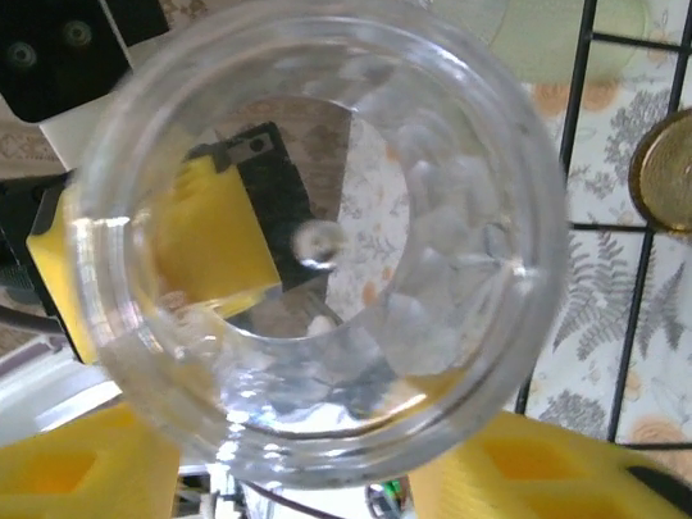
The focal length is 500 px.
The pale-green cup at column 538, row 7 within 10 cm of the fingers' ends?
No
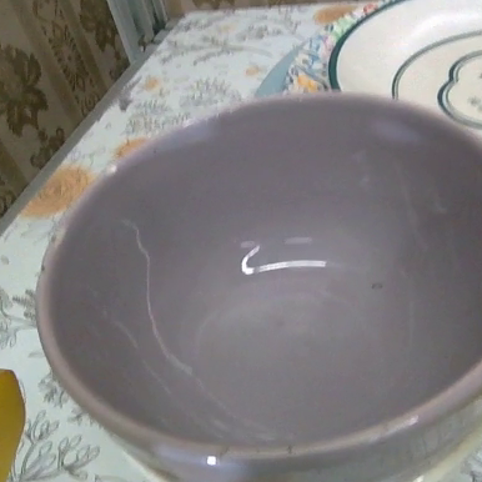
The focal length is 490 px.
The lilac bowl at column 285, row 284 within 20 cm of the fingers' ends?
Yes
